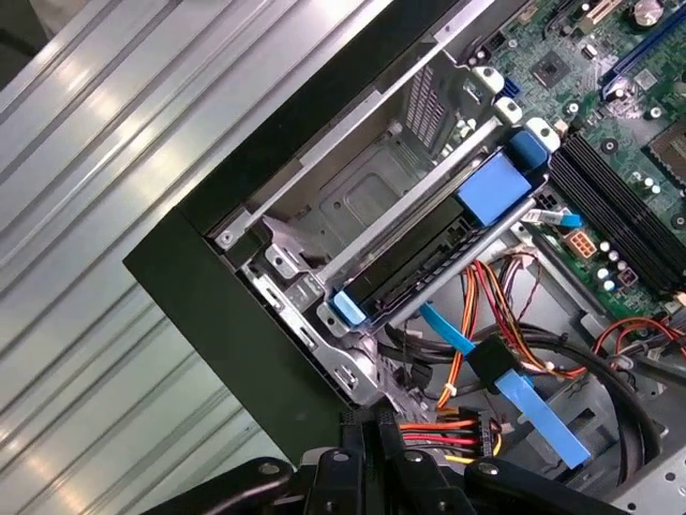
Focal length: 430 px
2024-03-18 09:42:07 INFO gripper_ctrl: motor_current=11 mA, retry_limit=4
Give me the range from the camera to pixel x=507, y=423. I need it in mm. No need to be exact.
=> about 338 millimetres
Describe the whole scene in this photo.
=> An open desktop computer case lies at an angle on a ribbed metal surface, with a black gripper reaching in from the bottom edge. Inside are a metal drive cage with blue plastic parts, a bright blue flat cable with a black connector, and bundles of orange, red, yellow and black wires. Part of a green circuit board with black slots fills the upper right.
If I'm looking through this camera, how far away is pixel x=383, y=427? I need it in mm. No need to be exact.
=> about 138 millimetres
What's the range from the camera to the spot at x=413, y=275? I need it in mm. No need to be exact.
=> about 196 millimetres
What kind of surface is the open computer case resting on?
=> A ridged, silvery metal surface
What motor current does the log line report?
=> 11 mA
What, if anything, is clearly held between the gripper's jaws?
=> Nothing that can be clearly seen
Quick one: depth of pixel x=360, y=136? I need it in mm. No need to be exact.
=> about 307 millimetres
